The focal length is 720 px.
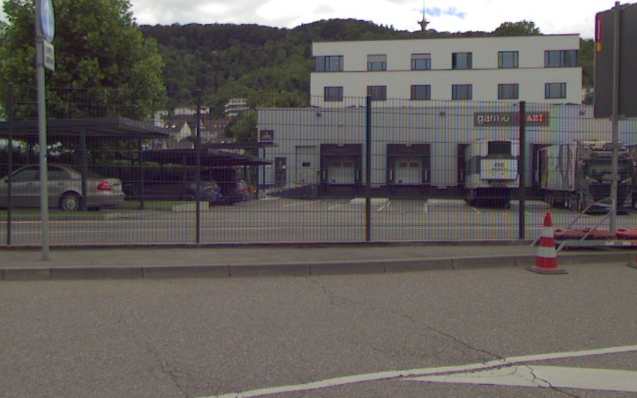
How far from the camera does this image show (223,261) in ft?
27.8

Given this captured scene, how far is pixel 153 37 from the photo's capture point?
28.7m

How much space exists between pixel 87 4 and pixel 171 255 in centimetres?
2055

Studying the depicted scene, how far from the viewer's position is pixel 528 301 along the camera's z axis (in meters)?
7.50

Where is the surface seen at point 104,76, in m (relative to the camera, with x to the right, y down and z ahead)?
(-8.45, -4.60, 27.82)

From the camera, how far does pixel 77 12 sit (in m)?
25.5

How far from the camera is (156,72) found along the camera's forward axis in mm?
27345

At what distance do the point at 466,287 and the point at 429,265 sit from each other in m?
1.36

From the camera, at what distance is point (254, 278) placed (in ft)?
26.8

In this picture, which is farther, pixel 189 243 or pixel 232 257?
pixel 189 243

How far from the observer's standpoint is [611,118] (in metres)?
11.1

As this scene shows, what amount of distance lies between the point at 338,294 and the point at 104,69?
21115 millimetres

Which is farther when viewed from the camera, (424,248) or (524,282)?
(424,248)

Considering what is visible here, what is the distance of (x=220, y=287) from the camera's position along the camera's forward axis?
24.6ft

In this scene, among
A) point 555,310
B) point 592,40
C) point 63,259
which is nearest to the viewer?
point 555,310

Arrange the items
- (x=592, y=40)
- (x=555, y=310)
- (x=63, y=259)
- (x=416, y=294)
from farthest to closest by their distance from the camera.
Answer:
(x=592, y=40), (x=63, y=259), (x=416, y=294), (x=555, y=310)

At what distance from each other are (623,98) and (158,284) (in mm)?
7310

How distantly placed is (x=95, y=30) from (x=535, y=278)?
20.7 metres

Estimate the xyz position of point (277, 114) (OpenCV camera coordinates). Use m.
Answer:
(-3.47, -6.73, 59.61)

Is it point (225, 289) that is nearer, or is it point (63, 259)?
point (225, 289)

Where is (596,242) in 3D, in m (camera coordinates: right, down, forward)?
(4.08, 0.61, 11.00)

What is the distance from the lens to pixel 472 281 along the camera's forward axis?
27.3 feet

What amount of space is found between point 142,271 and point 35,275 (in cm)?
115
